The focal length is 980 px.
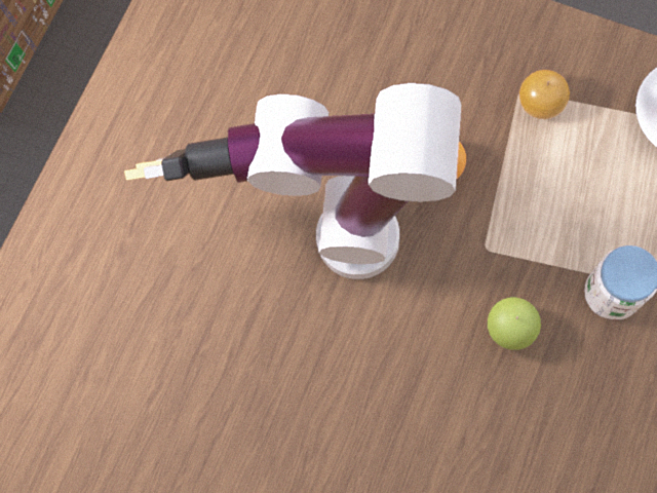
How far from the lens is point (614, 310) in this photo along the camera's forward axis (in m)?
1.321

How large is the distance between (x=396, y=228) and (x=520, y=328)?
0.226 meters

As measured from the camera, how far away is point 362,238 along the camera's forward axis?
1292 millimetres

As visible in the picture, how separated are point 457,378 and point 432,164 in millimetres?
460

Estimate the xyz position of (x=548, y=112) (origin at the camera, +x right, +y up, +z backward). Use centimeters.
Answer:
(31.9, 19.4, -141.9)

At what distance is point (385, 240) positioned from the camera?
4.340 feet

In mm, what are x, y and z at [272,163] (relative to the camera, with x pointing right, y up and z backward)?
(-67, 99, -1175)

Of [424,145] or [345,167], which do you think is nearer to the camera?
[424,145]

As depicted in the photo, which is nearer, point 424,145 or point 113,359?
point 424,145

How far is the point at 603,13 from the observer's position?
2.545 m

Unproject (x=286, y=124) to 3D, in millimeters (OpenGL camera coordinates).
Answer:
(-50, 148, -1187)

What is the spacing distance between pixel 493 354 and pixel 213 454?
0.416m

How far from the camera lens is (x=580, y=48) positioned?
149.3 centimetres

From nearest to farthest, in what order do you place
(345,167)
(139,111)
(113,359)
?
(345,167) < (113,359) < (139,111)

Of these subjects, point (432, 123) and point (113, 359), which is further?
point (113, 359)

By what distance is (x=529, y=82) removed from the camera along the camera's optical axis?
4.664 feet

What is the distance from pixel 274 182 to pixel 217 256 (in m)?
0.267

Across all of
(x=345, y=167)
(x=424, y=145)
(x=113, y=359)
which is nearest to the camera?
(x=424, y=145)

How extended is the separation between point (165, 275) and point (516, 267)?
51.2 centimetres

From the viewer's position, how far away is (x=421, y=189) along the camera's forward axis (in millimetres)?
1042

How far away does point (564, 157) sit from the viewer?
144.7 centimetres

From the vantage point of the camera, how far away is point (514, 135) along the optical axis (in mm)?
1462

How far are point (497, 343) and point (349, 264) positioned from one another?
23.4 centimetres
